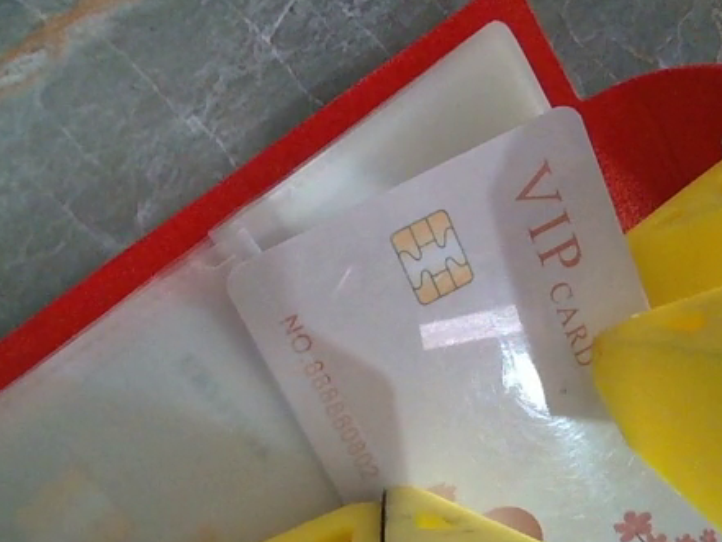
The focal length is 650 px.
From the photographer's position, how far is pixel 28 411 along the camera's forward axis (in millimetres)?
75

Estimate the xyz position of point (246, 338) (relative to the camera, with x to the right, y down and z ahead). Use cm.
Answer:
(-1.5, 0.9, 8.5)

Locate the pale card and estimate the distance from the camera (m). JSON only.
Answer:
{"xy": [426, 351], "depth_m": 0.090}

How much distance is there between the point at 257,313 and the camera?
0.085m

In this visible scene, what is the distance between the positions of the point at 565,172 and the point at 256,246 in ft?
0.145

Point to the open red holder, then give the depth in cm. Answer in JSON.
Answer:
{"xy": [672, 121], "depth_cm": 13.3}

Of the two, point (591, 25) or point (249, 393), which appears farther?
point (591, 25)

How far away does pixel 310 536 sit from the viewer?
0.076 m

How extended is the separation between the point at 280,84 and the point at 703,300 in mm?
69

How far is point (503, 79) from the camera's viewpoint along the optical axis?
0.112m

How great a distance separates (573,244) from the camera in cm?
9.2

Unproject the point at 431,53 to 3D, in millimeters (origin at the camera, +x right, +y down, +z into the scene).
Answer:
(13, -39, 115)

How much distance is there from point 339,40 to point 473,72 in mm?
23

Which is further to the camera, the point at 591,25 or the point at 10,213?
the point at 591,25

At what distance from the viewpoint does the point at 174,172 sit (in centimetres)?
9.2

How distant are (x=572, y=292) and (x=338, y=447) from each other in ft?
0.133

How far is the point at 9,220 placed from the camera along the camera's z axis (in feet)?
0.264

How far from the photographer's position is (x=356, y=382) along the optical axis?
0.290 feet

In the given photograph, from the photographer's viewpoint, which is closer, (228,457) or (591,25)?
(228,457)
